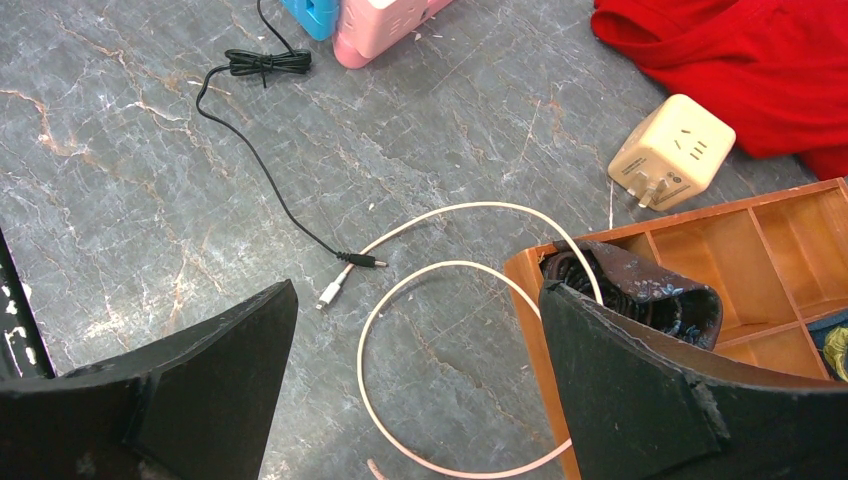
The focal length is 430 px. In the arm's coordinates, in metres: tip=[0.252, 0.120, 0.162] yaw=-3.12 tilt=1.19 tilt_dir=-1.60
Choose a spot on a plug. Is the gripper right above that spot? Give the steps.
Plug: pixel (675, 149)
Where the gripper would land: (386, 331)
Offset right in the picture ≈ 0.193 m
Offset up in the picture ≈ 0.122 m
Picture right, in the arm's axes = (cos(yaw), sin(yaw)) = (cos(-3.12), sin(-3.12)) = (-1.000, -0.022)
Picture up, in the arm's axes = (-sin(yaw), cos(yaw)) = (0.022, -1.000)
Move = offset right × picture right + offset up × picture up = 0.193 × (-1.000, -0.022) + 0.122 × (0.022, -1.000) = (-0.190, -0.126) m
Goal = tip + move = (0.252, 0.120) + (-0.190, -0.126) = (0.062, -0.006) m
Length of the move = √((-0.190)² + (-0.126)²) = 0.228 m
Lined up (within 0.02 m)? 0.228 ≥ 0.02, so no
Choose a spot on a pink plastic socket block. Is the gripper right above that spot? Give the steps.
Pink plastic socket block: pixel (378, 22)
Where the gripper would land: (386, 331)
Offset right in the picture ≈ -0.016 m
Offset up in the picture ≈ 0.195 m
Picture right, in the arm's axes = (cos(yaw), sin(yaw)) = (cos(-3.12), sin(-3.12)) = (-1.000, -0.022)
Picture up, in the arm's axes = (-sin(yaw), cos(yaw)) = (0.022, -1.000)
Move = offset right × picture right + offset up × picture up = -0.016 × (-1.000, -0.022) + 0.195 × (0.022, -1.000) = (0.020, -0.195) m
Goal = tip + move = (0.252, 0.120) + (0.020, -0.195) = (0.272, -0.075) m
Length of the move = √(0.020² + (-0.195)²) = 0.196 m
Lined up (within 0.02 m)? 0.196 ≥ 0.02, so no
